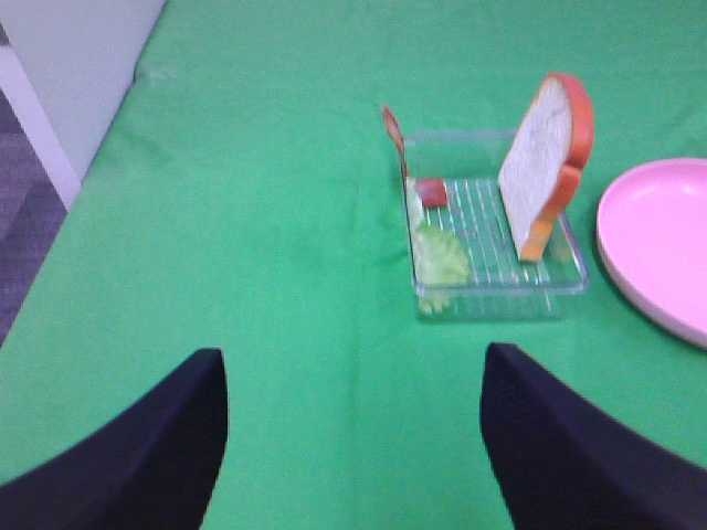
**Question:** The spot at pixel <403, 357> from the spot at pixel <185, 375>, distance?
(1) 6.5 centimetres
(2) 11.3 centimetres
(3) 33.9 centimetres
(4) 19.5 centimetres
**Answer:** (3)

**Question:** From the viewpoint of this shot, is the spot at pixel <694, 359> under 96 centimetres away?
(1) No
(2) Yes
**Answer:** (2)

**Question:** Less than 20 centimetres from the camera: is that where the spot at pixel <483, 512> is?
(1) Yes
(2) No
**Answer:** (2)

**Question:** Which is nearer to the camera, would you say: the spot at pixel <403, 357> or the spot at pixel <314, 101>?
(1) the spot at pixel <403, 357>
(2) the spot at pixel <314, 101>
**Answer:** (1)

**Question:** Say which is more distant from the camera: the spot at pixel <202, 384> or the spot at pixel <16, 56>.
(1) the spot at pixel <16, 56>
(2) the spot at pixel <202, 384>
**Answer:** (1)

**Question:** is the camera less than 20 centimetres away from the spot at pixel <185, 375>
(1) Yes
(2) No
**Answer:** (1)

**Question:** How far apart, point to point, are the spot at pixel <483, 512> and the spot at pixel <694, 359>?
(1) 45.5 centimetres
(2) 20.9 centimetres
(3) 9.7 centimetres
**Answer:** (2)

